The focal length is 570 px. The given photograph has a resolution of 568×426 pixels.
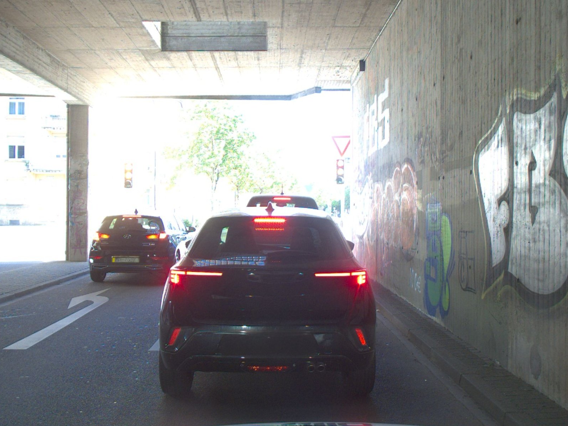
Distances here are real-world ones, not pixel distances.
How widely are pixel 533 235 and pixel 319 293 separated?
198 cm

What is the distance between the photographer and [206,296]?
4.43 metres

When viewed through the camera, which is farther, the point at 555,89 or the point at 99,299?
the point at 99,299

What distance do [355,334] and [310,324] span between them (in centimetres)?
37

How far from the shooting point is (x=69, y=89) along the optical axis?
13.9 meters

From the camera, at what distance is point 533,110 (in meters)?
4.88

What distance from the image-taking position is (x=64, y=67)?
13573mm

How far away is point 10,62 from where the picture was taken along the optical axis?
11.0 meters

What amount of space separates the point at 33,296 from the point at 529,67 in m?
8.65

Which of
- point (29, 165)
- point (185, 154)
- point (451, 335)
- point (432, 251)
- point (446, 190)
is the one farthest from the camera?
point (185, 154)

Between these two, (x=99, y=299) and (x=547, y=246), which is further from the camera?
(x=99, y=299)

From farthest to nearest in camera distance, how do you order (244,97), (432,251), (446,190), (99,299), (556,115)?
(244,97) > (99,299) > (432,251) > (446,190) > (556,115)

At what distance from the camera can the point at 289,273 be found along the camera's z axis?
169 inches

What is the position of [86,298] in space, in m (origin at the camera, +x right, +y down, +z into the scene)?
(-3.35, 1.38, 9.78)

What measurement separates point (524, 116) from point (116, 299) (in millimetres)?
7199

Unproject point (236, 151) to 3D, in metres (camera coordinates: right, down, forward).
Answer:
(-4.67, -5.76, 56.51)

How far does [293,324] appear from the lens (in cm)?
428

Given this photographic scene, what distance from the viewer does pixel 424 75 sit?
8.35 metres

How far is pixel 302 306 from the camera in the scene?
436cm

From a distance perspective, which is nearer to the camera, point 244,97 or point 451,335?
point 451,335

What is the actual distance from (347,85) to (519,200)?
11565 mm

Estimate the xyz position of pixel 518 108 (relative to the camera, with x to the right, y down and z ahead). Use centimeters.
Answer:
(213, -91, 517)

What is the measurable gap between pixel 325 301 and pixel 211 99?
14010 mm
